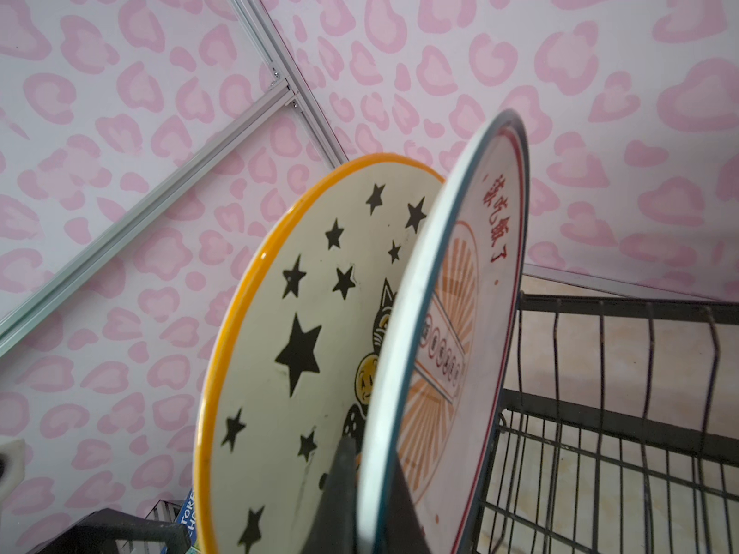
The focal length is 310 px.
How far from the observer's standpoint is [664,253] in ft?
1.34

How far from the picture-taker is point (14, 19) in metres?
0.39

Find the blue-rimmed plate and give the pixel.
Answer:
(450, 312)

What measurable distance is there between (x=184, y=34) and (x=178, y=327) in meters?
0.47

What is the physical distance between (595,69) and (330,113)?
1.471 feet

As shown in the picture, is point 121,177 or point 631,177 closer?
point 631,177

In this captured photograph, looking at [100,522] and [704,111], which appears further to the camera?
[704,111]

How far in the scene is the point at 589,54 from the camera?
318 mm

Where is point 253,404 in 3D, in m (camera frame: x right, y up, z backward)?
(-0.033, -0.034, -0.087)

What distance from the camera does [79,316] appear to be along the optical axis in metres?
0.48

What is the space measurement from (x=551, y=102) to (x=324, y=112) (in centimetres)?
42.5

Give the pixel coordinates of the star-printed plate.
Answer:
[305,336]

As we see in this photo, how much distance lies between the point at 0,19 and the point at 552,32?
655mm

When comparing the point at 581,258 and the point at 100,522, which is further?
the point at 581,258

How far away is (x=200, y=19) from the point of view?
507mm

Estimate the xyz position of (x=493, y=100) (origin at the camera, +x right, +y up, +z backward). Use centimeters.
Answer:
(16.0, 21.5, -41.0)

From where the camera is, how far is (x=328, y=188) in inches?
4.12

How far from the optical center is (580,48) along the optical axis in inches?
12.57

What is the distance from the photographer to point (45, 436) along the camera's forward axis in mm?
487
